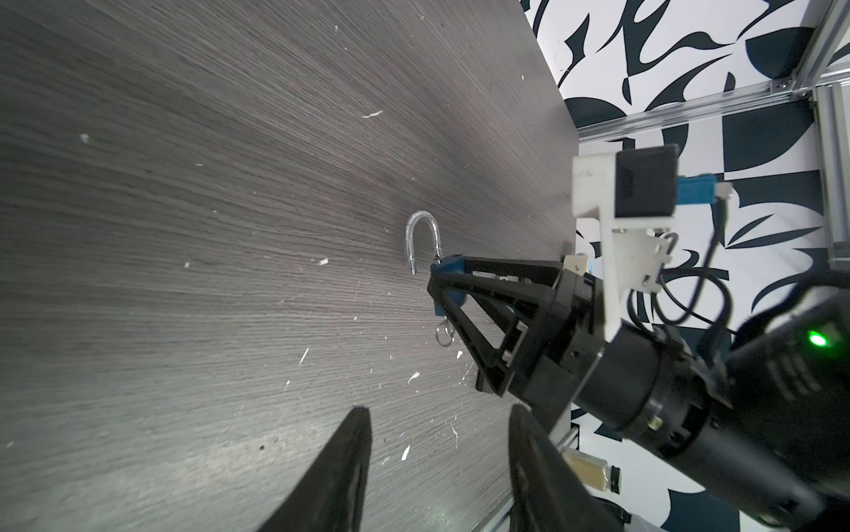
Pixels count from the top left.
How much do the fingers need to go left or right to get in line with the held padlock seen at x=453, y=267 (centimetres)? Tell me briefly.
=> Something like 1.5 centimeters right.
How far does the hand need to go straight ahead to be even with the held padlock seen at x=453, y=267 (centimetres)? Tell me briefly.
=> The held padlock seen at x=453, y=267: 12.6 centimeters.
